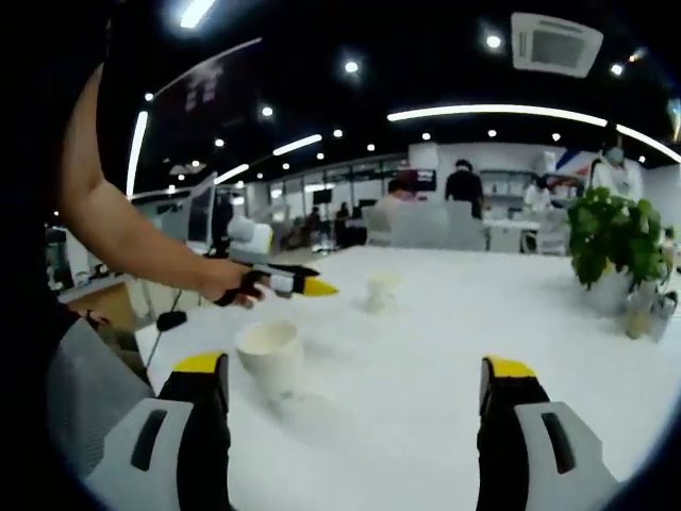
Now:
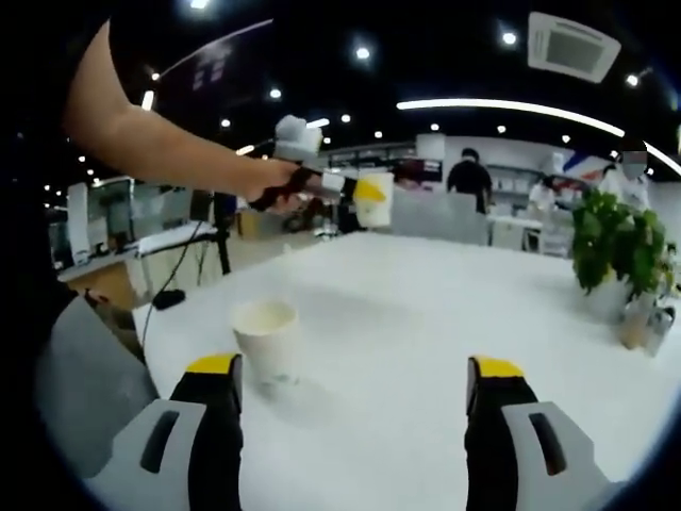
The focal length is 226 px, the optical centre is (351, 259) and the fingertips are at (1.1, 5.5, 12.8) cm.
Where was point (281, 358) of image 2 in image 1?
[286, 375]
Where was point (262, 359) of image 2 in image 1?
[267, 377]
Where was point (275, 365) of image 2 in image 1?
[280, 383]
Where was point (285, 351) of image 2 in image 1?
[290, 369]
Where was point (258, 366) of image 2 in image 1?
[263, 385]
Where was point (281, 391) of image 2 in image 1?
[286, 407]
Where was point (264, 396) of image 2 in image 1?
[270, 412]
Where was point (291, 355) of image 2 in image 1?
[295, 372]
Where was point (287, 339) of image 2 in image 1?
[291, 356]
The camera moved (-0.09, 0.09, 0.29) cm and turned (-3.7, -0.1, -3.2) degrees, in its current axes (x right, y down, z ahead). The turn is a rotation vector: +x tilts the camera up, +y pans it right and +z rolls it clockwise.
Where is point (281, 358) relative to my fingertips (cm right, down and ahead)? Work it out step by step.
In image 1: (286, 375)
Lens distortion: too large to triangulate
Depth by eye ≈ 20.2 cm
Right of the camera ≈ -7.0 cm
Down from the camera ≈ 9.8 cm
Offset = (right, down, depth) − fingertips = (-7.0, 9.8, 20.2) − (1.1, 5.5, 12.8) = (-8.1, 4.3, 7.4) cm
Between the fingers? no
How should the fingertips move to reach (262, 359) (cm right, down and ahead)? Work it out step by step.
In image 1: (267, 377)
Lens distortion: too large to triangulate
Depth by eye ≈ 19.0 cm
Right of the camera ≈ -8.5 cm
Down from the camera ≈ 9.6 cm
Offset = (right, down, depth) − fingertips = (-8.5, 9.6, 19.0) − (1.1, 5.5, 12.8) = (-9.6, 4.1, 6.2) cm
Between the fingers? no
